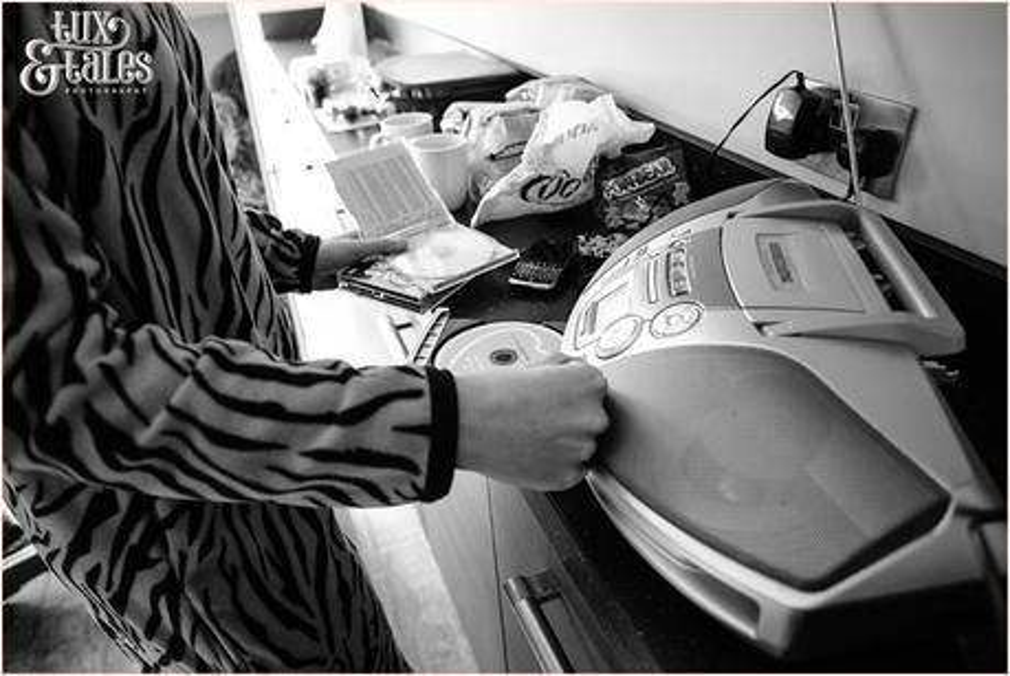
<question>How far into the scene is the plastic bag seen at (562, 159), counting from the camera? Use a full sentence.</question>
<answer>The camera's distance to the plastic bag seen at (562, 159) comes out to 100.4 cm.</answer>
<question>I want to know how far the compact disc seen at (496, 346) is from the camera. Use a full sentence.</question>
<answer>Relative to the camera, the compact disc seen at (496, 346) sits at a depth of 78.3 cm.</answer>
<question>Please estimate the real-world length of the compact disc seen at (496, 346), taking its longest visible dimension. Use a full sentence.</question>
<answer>The span of the compact disc seen at (496, 346) along its longest direction is 11.1 cm.</answer>
